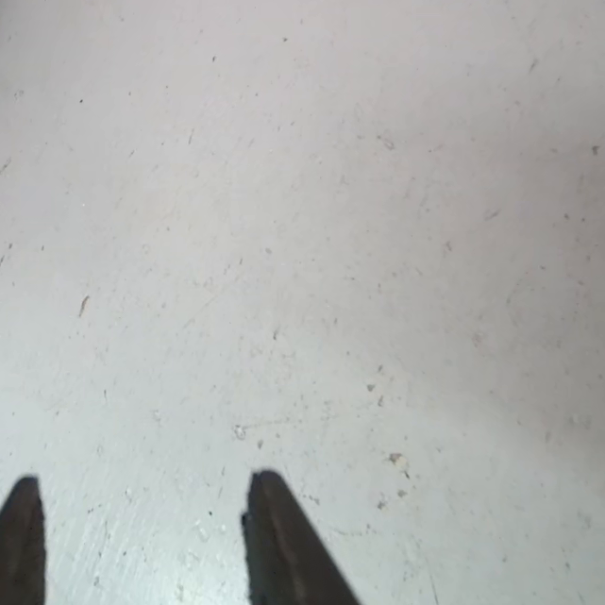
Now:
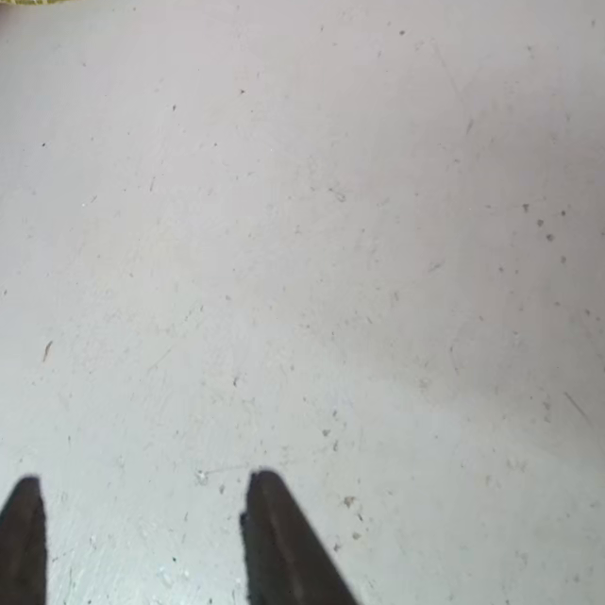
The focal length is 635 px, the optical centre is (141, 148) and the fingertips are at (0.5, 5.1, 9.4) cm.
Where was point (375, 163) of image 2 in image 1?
[427, 108]
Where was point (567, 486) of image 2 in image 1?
out of view
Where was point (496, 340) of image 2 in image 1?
[560, 291]
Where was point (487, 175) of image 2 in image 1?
[552, 116]
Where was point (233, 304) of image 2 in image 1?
[274, 257]
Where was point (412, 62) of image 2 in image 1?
[470, 1]
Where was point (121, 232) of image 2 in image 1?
[158, 186]
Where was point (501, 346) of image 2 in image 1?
[565, 298]
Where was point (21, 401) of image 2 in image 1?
[57, 355]
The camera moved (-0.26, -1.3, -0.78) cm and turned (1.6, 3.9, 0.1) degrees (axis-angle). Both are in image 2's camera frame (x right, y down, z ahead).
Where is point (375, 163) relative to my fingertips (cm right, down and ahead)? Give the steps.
Match in image 1: (427, 108)
Lens distortion: small, but non-square pixels can throw off triangulation
Estimated depth: about 24.8 cm
Right of the camera = (x - centre x) * depth / focal length = (375 - 141) * 24.8 / 635 = 9.1 cm
Down from the camera = (y - centre y) * depth / focal length = (163 - 148) * 24.8 / 635 = 0.6 cm
From the fingertips = (right, down, depth) - fingertips = (9.1, 0.6, 24.8) - (0.5, 5.1, 9.4) = (8.6, -4.5, 15.4) cm
Would closing now pinch that exact spot? no
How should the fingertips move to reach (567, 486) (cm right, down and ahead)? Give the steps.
Match in image 1: out of view, so can't triangulate
Estimated depth: about 18.4 cm
Right of the camera: about 12.4 cm
Down from the camera: about 9.2 cm
From the fingertips = (right, down, depth) - fingertips = (12.4, 9.2, 18.4) - (0.5, 5.1, 9.4) = (11.9, 4.1, 9.0) cm
Would closing now pinch that exact spot? no
